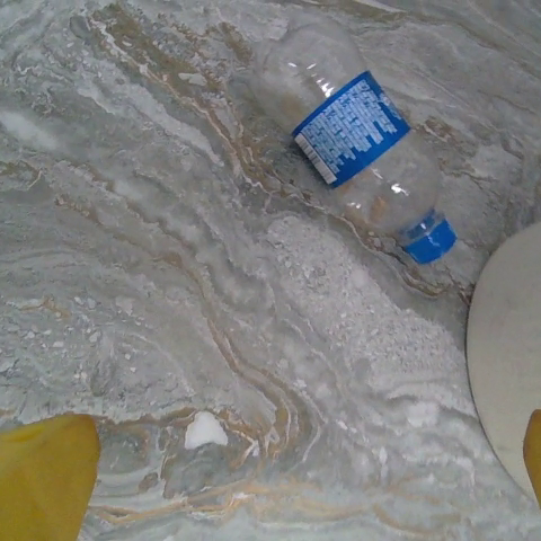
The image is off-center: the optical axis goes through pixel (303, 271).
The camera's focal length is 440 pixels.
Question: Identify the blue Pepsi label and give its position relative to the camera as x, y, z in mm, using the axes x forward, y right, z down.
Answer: (236, 30, -78)

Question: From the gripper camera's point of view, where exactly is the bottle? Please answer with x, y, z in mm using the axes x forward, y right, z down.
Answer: (240, 6, -102)

